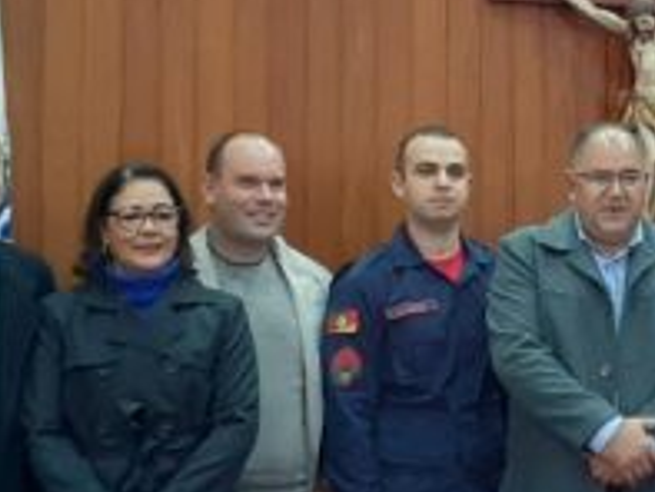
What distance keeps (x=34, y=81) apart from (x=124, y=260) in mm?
1163

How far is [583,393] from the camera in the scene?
3.79 m

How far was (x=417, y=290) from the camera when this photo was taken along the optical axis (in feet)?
13.3

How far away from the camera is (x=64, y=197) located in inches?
187

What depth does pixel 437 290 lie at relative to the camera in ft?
13.3

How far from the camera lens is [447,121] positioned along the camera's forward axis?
16.7ft

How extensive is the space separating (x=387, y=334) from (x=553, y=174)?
126 centimetres

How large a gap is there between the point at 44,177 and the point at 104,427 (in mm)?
1299

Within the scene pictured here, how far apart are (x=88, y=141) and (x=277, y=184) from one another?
2.69 feet

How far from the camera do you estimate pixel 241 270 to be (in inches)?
163

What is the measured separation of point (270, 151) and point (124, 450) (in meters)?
0.76

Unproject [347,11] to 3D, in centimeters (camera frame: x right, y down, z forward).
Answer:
(5, -57, 501)

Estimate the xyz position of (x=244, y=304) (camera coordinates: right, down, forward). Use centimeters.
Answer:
(-16, 11, 401)

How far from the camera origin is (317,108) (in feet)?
16.3

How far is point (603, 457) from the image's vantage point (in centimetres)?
378

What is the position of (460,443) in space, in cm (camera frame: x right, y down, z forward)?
(26, 39, 404)

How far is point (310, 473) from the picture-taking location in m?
4.07
